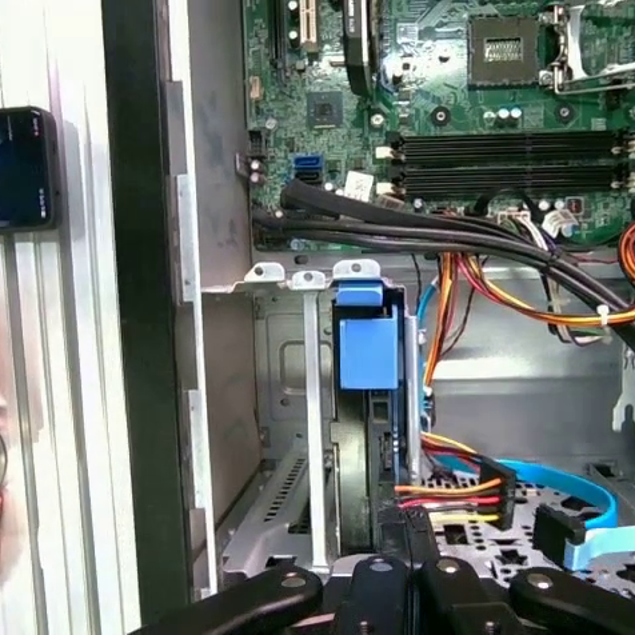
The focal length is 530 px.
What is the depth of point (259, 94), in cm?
32.5
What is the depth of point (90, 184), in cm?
35.6
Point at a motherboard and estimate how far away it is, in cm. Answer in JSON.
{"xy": [412, 102], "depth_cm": 32.6}
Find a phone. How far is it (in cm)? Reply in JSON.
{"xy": [3, 180], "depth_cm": 34.6}
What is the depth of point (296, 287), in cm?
19.6
